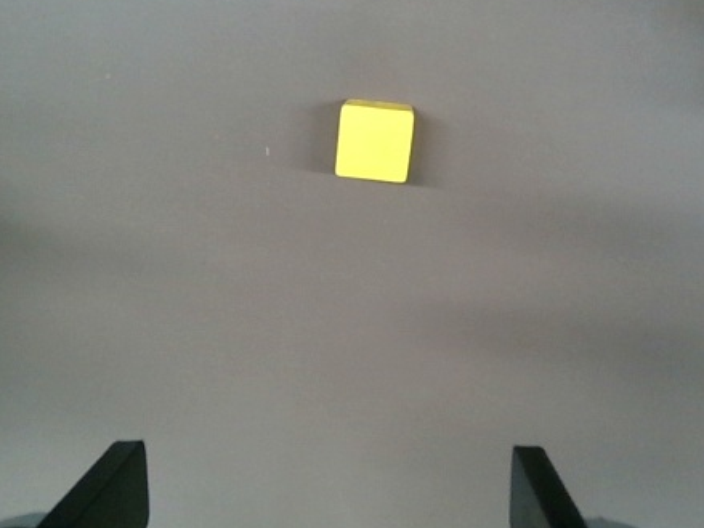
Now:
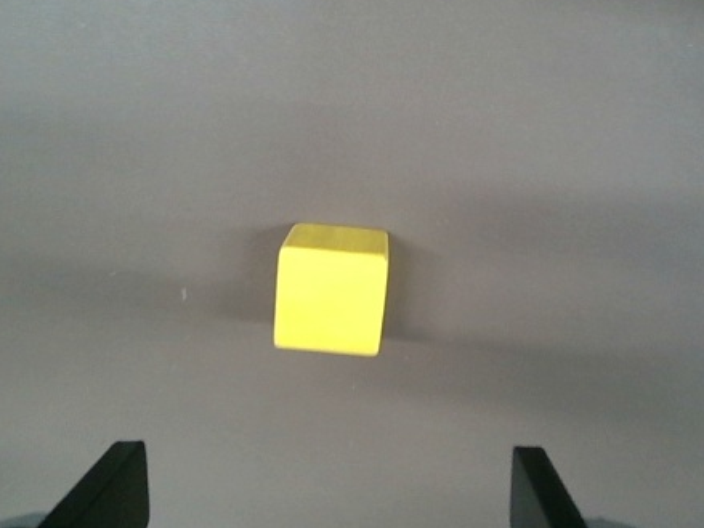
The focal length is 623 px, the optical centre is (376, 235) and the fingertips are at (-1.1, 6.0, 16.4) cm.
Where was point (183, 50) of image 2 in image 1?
out of view
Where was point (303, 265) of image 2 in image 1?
[356, 119]
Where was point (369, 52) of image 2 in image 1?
out of view
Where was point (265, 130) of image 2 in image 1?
[326, 32]
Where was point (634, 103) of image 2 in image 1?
[588, 15]
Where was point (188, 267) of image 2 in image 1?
[270, 131]
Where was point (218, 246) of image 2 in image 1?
[291, 116]
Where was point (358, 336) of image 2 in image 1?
[392, 171]
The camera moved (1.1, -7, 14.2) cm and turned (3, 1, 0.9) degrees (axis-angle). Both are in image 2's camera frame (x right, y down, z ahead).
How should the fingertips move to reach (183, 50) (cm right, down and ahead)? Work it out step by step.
Match in image 1: out of view, so can't triangulate
Depth by eye ≈ 30.6 cm
Right of the camera = (x − centre x) × depth ÷ focal length = (183 − 376) × 30.6 ÷ 623 = -9.5 cm
Down from the camera = (y − centre y) × depth ÷ focal length = (50 − 235) × 30.6 ÷ 623 = -9.1 cm
Offset = (right, down, depth) − fingertips = (-9.5, -9.1, 30.6) − (-1.1, 6.0, 16.4) = (-8.4, -15.1, 14.2) cm
Between the fingers? no
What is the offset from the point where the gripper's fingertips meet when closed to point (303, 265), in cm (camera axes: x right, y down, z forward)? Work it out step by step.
Match in image 1: (356, 119)
Lens distortion: small
Without the rotation = (356, 119) rotated by (-3, -1, -0.9) degrees = (344, 153)
Disparity in y = 153 − 265 = -112 px
Pixels from centre = 153 − 235 = -82 px
Depth = (focal length × move down − pixels from centre × move ahead) ÷ disparity = (623 × (-7) − (-82) × 14.2) ÷ (-112) = (-4361 − (-1164.4)) ÷ (-112) = -3196.6 ÷ (-112) = 28.5 cm
Right of the camera = (x − centre x) × depth ÷ focal length = (303 − 376) × 28.5 ÷ 623 = -3.3 cm
Down from the camera = (y − centre y) × depth ÷ focal length = (265 − 235) × 28.5 ÷ 623 = 1.4 cm
Offset = (right, down, depth) − fingertips = (-3.3, 1.4, 28.5) − (-1.1, 6.0, 16.4) = (-2.2, -4.6, 12.1) cm
Between the fingers? no
